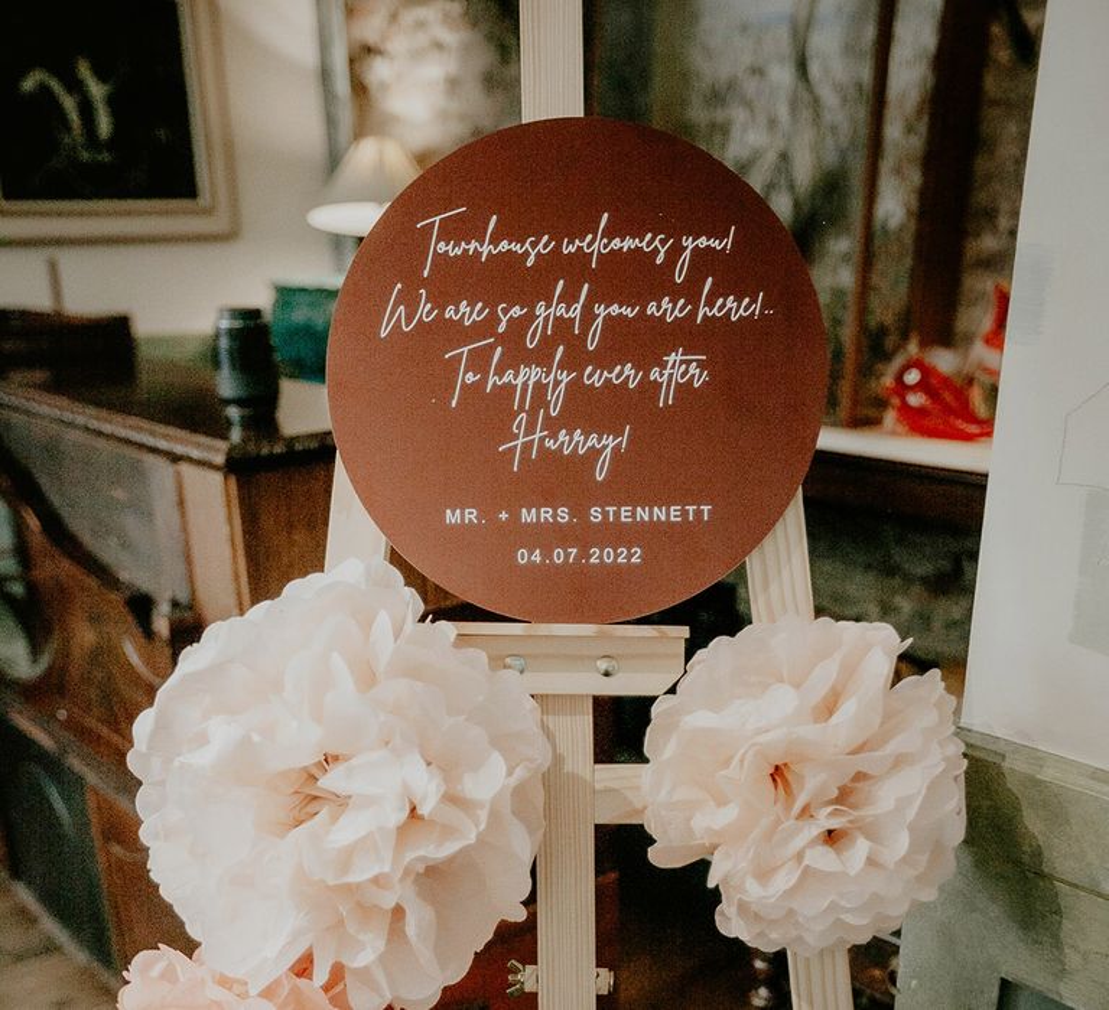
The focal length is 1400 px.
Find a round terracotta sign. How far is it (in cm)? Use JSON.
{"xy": [575, 370], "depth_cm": 112.2}
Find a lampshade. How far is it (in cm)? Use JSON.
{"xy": [363, 186], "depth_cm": 249.3}
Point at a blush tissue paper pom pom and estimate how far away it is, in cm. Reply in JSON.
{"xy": [806, 782], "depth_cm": 106.4}
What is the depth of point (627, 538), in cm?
113.7
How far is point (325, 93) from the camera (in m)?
2.787
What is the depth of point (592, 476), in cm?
113.2
